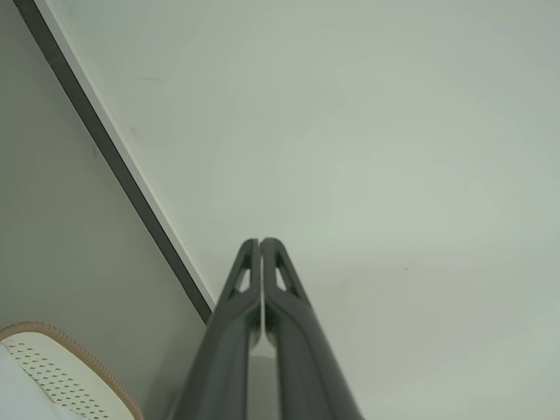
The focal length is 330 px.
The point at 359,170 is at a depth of 72.4 centimeters.
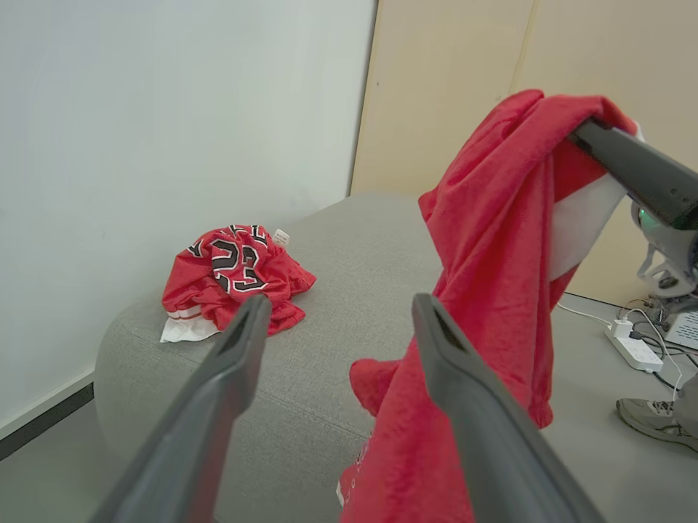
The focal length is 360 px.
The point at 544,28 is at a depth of 128.5 centimeters.
